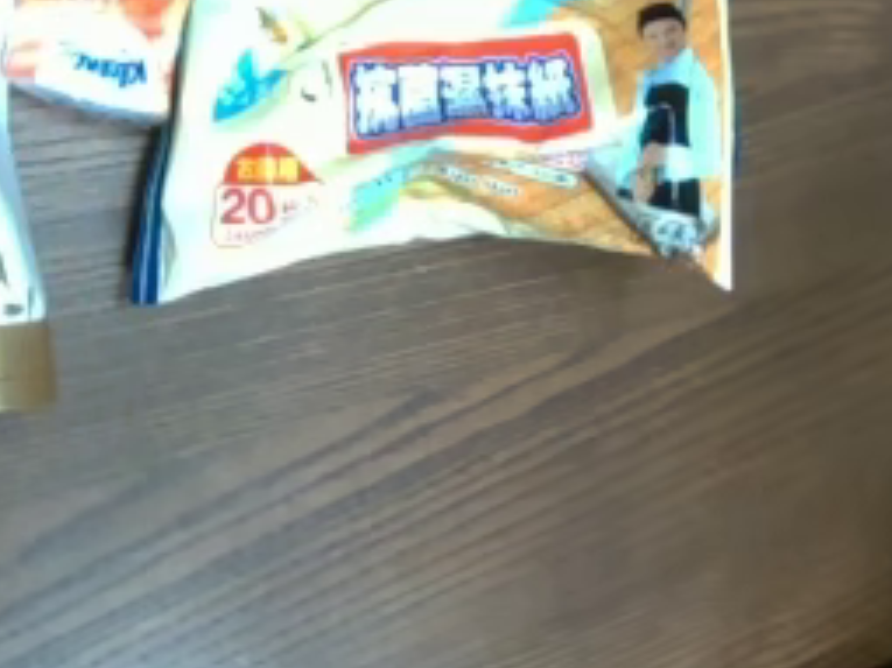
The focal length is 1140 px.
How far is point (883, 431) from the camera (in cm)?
55.0
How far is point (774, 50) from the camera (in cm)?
48.7
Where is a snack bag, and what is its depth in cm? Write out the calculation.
Location: (477, 99)
Opposite edges: (177, 106), (733, 118)
Apparent span = sqrt((733 - 177)**2 + (118 - 106)**2) = 556 px
Physical span ~ 18.9 cm
Depth = focal length * physical span / apparent span = 1140 * 18.9 / 556 = 38.8 cm
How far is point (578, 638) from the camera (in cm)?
49.3
